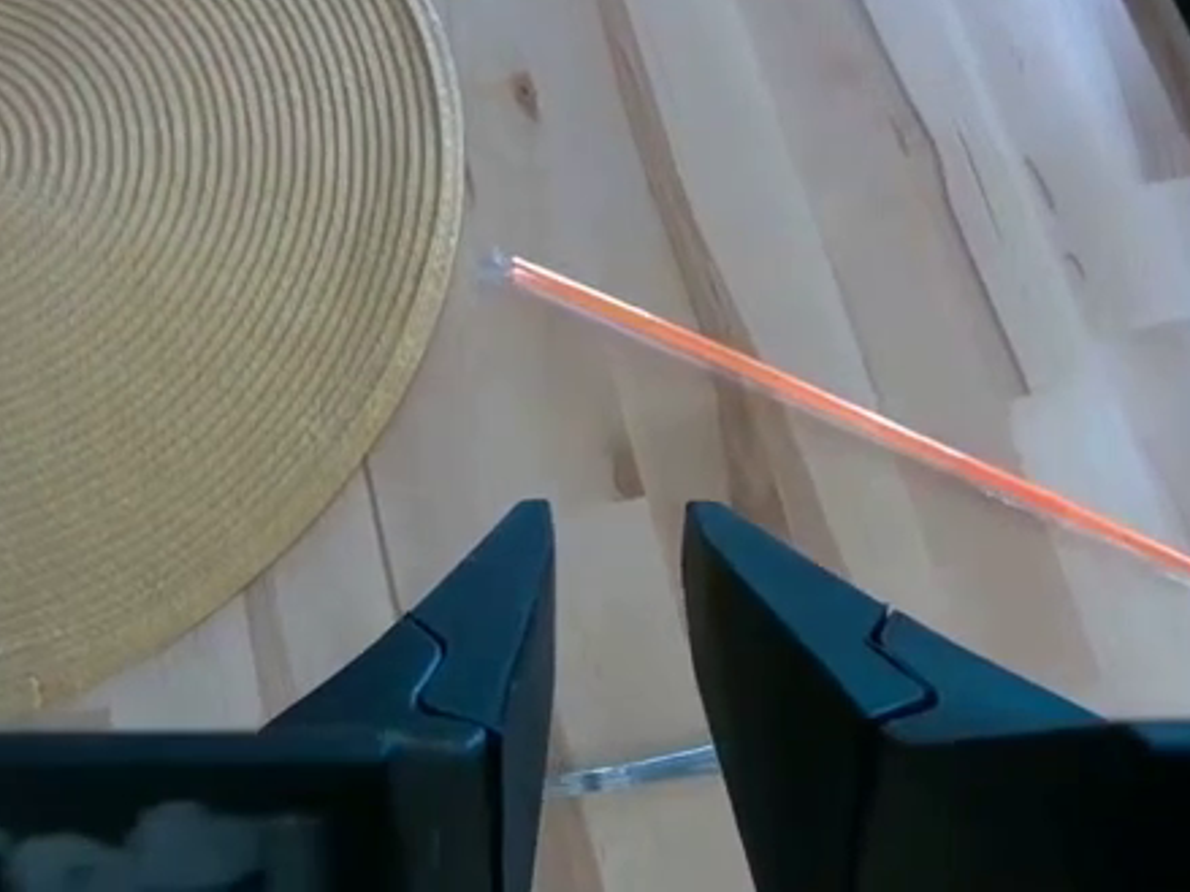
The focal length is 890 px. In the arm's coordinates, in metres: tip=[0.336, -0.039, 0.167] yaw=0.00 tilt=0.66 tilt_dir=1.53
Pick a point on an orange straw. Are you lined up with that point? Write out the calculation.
Orange straw: pixel (538, 280)
Going straight down, the gripper lands at: (571, 622)
Error right in the image ~ -0.011 m
Error up in the image ~ 0.115 m
Image right, in the arm's axes = (cos(yaw), sin(yaw)) = (cos(0.00), sin(0.00)) = (1.000, 0.000)
Image up, in the arm's axes = (-sin(yaw), cos(yaw)) = (0.000, 1.000)
Move = error right * image right + error up * image up = -0.011 * (1.000, 0.000) + 0.115 * (0.000, 1.000) = (-0.011, 0.115) m
New position = tip + move = (0.336, -0.039) + (-0.011, 0.115) = (0.325, 0.076) m
Distance to move = sqrt((-0.011)**2 + 0.115**2) = 0.116 m
Lined up (within 0.02 m)? 0.116 >= 0.02, so no
